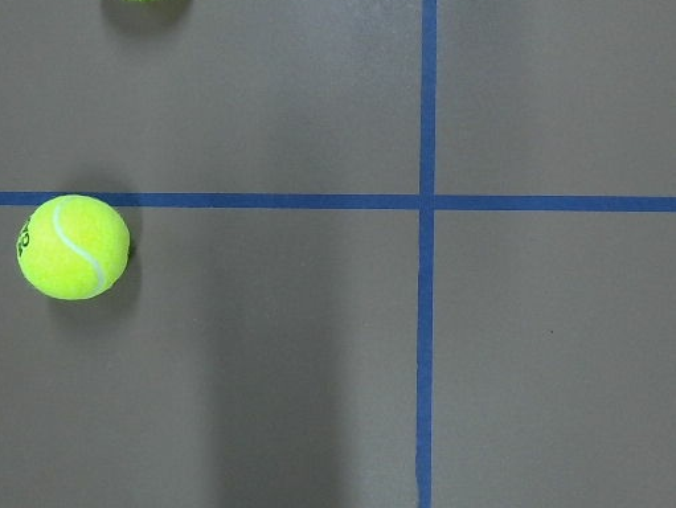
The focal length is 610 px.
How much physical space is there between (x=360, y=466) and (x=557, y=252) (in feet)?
0.63

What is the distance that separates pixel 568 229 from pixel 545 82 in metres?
0.10

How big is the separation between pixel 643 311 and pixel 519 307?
0.08m

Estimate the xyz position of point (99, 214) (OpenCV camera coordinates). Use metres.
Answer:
(-0.150, -0.025, 0.382)

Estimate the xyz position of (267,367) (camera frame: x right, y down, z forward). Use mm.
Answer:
(-48, 77, 417)

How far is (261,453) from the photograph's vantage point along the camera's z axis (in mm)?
415

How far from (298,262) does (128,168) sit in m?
0.14

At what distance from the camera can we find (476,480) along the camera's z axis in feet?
1.32

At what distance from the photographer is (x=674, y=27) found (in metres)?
0.40

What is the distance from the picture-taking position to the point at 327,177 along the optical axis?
0.42 metres

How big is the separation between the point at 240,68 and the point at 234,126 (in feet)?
0.14

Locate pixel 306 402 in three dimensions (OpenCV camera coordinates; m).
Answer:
(-0.021, 0.100, 0.414)

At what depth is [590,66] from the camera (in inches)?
15.95

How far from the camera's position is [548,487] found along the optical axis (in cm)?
39.9

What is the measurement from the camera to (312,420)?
0.41 m

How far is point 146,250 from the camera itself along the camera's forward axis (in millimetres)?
427

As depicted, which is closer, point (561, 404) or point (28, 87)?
point (561, 404)

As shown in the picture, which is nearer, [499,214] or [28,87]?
[499,214]

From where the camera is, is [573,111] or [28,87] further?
[28,87]

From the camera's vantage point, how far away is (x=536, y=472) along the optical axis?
1.310 ft

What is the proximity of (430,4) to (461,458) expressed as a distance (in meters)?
0.31
